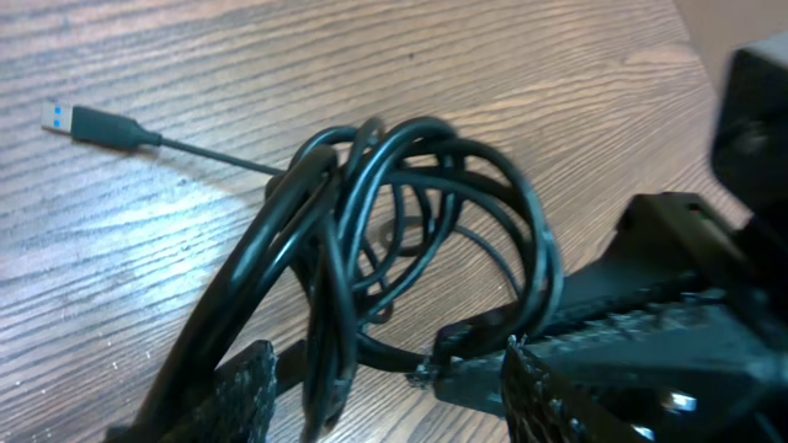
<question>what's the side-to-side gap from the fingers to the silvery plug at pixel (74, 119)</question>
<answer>151 millimeters to the left or so.</answer>
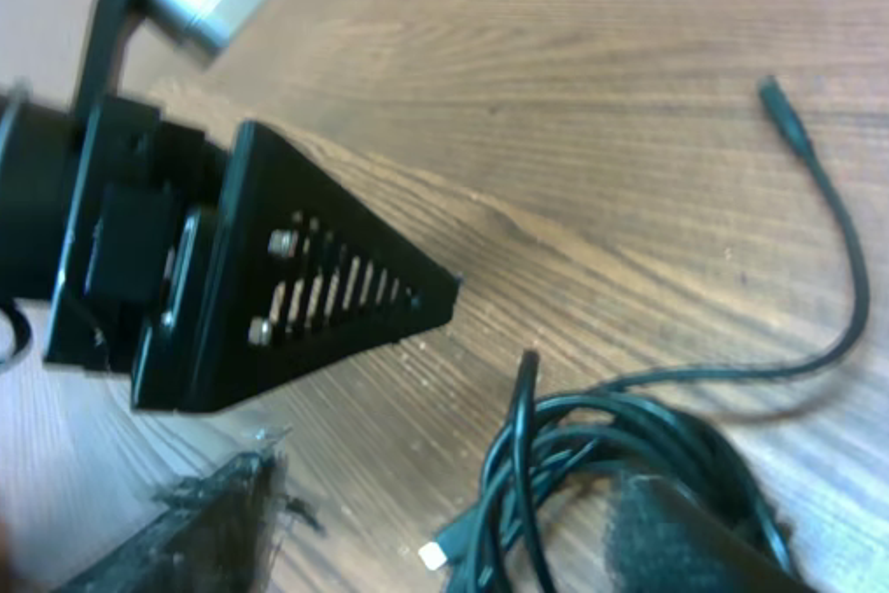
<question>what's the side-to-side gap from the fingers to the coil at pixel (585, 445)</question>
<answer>44 millimeters to the right or so.</answer>
